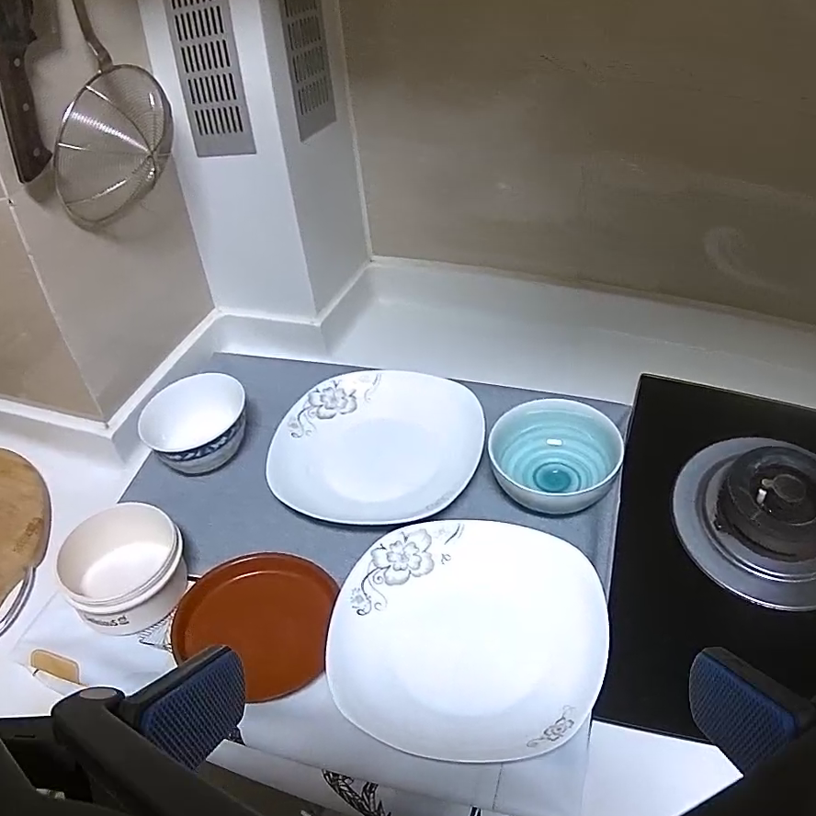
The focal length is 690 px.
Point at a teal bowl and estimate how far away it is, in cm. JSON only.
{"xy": [555, 456], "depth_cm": 64.4}
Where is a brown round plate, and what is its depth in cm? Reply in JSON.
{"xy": [259, 624], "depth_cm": 51.9}
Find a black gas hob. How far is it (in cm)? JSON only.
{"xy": [815, 537], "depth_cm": 54.3}
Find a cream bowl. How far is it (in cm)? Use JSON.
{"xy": [123, 569], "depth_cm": 55.0}
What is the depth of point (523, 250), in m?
0.774
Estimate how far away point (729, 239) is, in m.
0.678
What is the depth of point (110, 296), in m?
0.610
